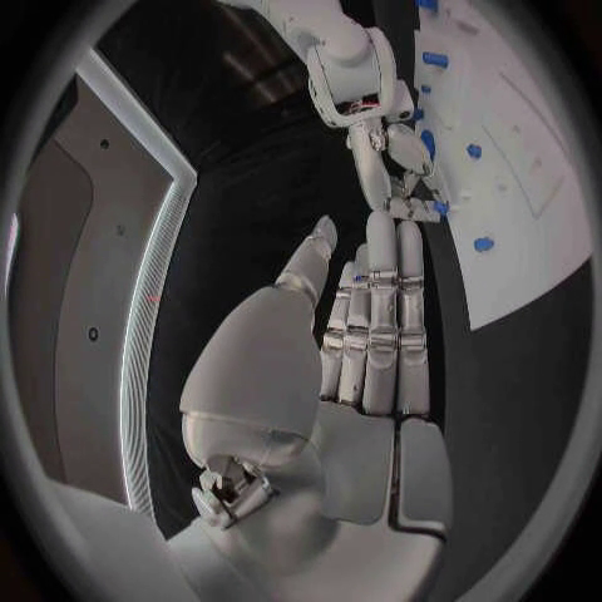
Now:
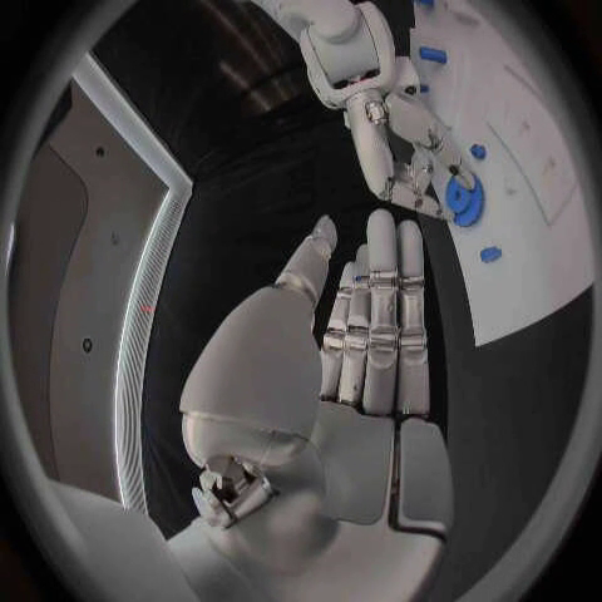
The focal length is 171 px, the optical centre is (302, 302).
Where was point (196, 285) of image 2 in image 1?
[201, 274]
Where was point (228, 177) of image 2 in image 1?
[233, 168]
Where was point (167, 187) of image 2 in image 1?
[172, 178]
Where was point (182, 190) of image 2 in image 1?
[187, 180]
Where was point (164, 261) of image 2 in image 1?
[169, 251]
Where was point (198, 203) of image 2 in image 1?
[203, 194]
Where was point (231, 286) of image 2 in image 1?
[236, 275]
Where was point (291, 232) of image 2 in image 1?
[295, 223]
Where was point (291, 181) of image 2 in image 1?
[295, 173]
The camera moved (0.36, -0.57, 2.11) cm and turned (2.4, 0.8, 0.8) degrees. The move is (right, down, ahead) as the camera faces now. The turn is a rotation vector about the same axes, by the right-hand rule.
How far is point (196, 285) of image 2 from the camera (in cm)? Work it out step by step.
In image 1: (201, 274)
Lens distortion: too large to triangulate
Estimated depth ~ 86.3 cm
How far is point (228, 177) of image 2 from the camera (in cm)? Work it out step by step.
In image 1: (233, 168)
Lens distortion: too large to triangulate
Estimated depth ~ 106.8 cm
